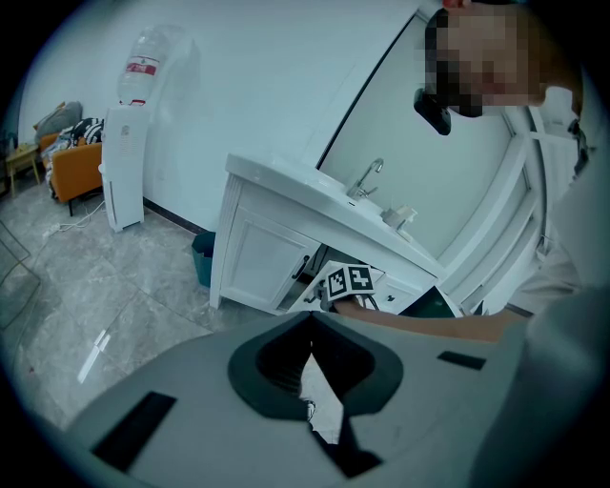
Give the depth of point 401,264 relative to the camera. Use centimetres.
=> 49.8 centimetres
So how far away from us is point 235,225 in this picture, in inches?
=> 16.9 inches
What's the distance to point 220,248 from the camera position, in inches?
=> 18.8 inches
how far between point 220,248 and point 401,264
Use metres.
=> 0.686 metres
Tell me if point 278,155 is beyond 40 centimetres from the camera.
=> yes
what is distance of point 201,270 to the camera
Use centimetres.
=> 66.1 centimetres
